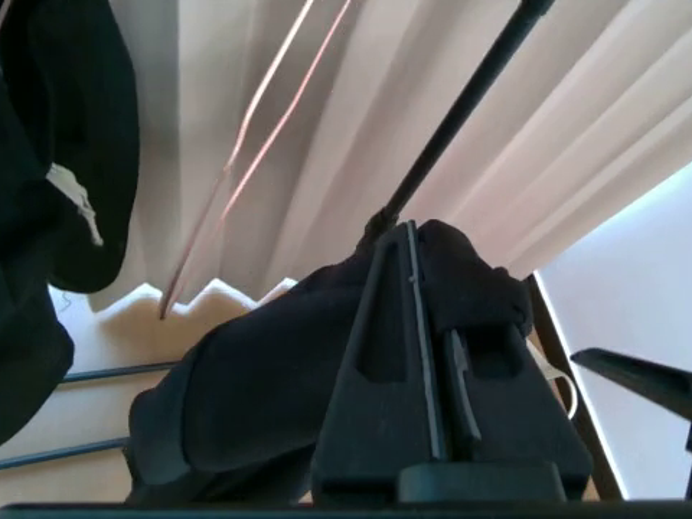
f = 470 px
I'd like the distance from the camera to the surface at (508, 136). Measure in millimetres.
It's about 898 millimetres away.

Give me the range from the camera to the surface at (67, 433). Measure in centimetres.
109.9 centimetres, roughly.

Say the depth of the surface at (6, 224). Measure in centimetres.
I'd say 36.2 centimetres.

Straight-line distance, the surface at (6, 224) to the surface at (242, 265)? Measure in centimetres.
About 84.1 centimetres, straight-line.

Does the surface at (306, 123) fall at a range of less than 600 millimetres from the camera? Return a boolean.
False

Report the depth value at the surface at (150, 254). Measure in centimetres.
Approximately 106.8 centimetres.

